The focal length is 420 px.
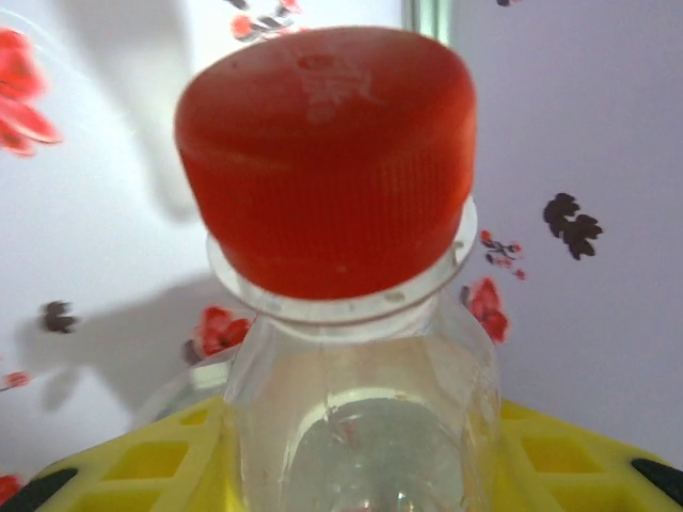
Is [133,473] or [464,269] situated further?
[464,269]

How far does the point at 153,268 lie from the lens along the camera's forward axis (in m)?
0.434

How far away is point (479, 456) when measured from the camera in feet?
0.227

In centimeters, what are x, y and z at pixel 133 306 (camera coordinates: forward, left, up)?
(44.7, 22.8, -5.4)

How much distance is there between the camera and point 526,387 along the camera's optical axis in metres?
0.467

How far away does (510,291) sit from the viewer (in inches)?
17.31

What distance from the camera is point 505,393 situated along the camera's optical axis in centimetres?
51.5

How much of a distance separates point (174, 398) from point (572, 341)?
0.365 meters

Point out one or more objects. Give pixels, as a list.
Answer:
- red-capped bottle (326, 160)

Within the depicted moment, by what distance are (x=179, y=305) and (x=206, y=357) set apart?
0.087 meters

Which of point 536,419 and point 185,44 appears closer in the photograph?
point 536,419

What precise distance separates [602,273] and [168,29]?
0.397 m

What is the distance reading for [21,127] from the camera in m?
0.332

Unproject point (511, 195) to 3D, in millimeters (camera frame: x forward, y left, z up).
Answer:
(389, -157, 57)

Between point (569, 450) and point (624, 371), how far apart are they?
0.333 meters

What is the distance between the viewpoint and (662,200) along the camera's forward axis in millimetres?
259

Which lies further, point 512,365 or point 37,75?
point 512,365

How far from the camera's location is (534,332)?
16.65 inches
